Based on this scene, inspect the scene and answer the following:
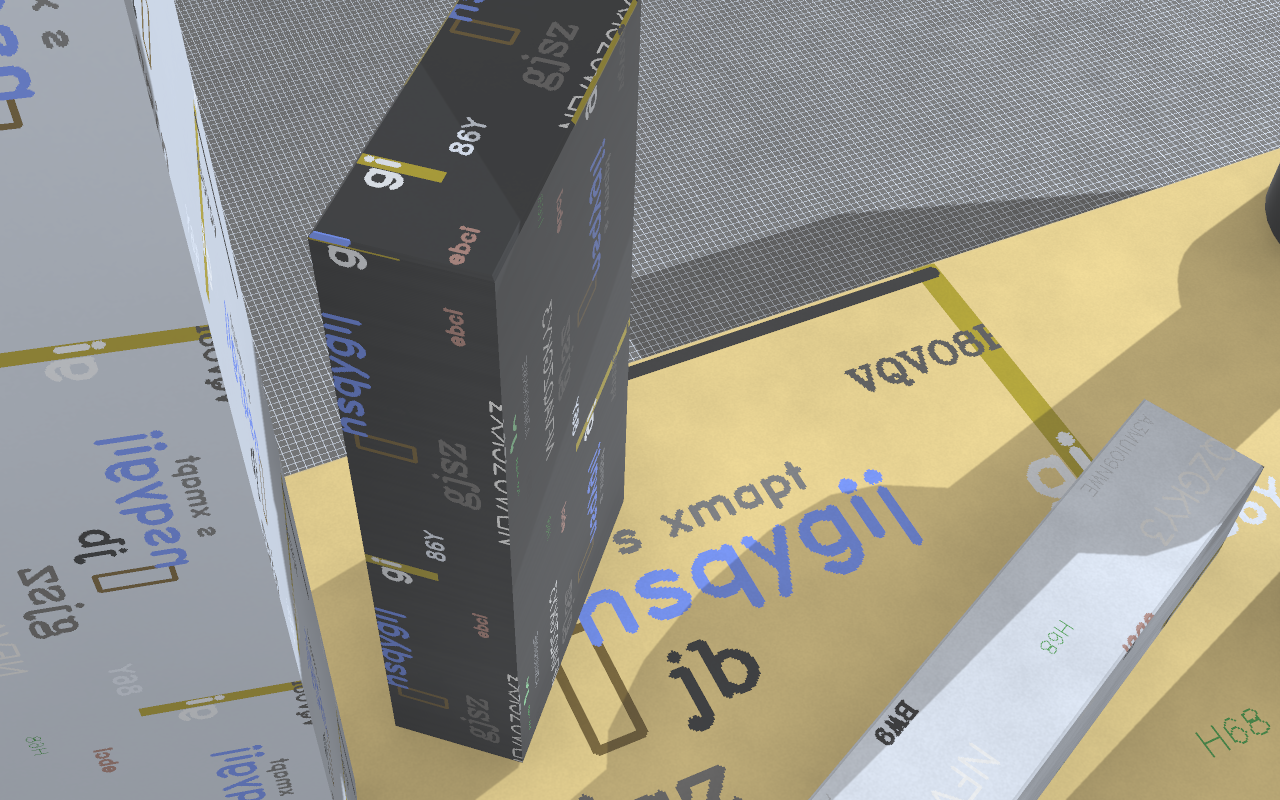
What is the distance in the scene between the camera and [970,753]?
38.5 cm

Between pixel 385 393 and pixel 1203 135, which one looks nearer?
pixel 385 393

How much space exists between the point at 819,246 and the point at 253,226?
638 millimetres

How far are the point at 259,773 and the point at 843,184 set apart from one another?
1.63m

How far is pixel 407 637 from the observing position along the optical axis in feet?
1.29

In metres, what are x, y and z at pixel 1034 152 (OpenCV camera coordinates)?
(0.473, -0.297, 1.919)

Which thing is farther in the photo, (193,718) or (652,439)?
(652,439)

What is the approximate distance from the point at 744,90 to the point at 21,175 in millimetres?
1837

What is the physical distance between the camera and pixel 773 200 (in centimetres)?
185.1

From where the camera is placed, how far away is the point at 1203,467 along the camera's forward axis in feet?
1.46

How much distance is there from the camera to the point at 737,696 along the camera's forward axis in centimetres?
44.3

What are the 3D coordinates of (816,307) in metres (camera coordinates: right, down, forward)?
(0.060, -0.031, 0.540)

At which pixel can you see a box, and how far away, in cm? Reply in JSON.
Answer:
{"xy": [488, 352], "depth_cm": 30.3}

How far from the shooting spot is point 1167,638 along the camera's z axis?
45.9 centimetres

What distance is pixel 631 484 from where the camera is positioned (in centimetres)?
48.9

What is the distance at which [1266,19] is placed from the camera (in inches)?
82.82

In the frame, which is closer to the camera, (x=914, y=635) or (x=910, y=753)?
(x=910, y=753)

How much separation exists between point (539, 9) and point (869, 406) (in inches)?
8.49
